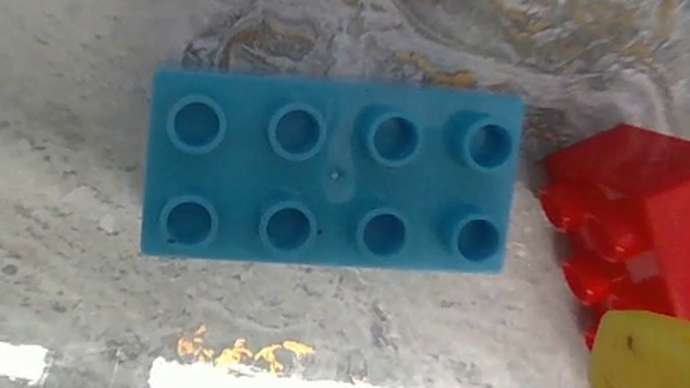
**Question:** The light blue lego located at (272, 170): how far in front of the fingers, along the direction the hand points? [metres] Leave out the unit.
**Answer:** 0.027

